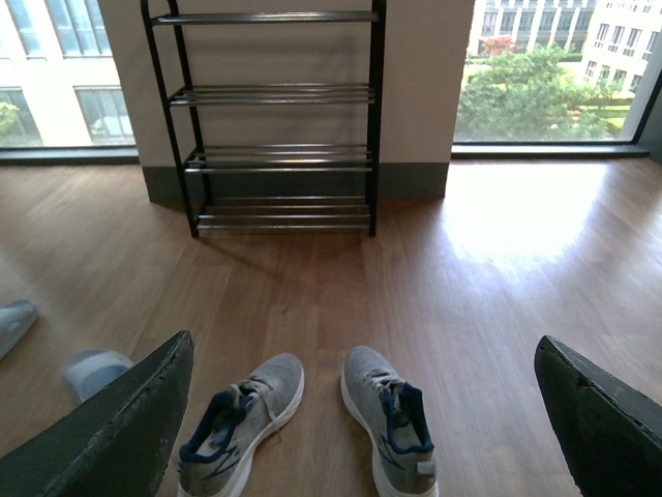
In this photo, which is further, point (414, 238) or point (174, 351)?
point (414, 238)

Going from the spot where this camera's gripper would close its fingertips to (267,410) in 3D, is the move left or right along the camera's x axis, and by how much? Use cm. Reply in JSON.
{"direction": "left", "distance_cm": 10.1}

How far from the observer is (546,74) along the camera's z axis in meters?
1.48

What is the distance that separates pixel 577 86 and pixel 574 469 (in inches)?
69.60

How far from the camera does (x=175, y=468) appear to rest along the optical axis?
0.59 meters

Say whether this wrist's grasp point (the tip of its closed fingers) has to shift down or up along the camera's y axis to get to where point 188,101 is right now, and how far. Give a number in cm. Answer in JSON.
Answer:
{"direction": "up", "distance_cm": 39.8}

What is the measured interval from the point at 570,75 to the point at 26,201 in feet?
6.32

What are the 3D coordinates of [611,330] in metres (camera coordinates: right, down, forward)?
(0.559, 0.154, 0.812)

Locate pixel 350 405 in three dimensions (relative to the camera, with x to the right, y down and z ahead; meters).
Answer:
(0.030, 0.237, 0.642)

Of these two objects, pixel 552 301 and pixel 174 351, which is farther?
pixel 552 301

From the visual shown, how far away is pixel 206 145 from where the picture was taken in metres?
1.22

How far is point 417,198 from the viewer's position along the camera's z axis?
4.297 feet

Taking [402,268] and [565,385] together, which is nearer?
[565,385]

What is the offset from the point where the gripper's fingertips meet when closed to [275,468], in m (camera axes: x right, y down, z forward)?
(-0.089, 0.290, 0.495)

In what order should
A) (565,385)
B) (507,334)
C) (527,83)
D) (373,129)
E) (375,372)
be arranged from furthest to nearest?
(527,83), (373,129), (507,334), (375,372), (565,385)

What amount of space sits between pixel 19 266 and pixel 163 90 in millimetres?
567

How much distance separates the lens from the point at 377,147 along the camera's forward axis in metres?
1.07

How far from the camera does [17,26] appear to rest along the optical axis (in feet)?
4.61

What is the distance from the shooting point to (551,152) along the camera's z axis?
5.063ft

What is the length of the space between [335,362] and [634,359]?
0.55 meters

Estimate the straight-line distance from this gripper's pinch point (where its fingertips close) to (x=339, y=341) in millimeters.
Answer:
708

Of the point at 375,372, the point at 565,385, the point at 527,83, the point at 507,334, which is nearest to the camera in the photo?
the point at 565,385

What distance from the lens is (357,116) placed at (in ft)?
3.86

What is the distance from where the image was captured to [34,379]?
72.3 cm

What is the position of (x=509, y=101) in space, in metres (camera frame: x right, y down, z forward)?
(0.666, -0.566, 1.528)

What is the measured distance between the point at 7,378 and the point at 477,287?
0.94 metres

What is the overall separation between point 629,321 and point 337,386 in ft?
2.03
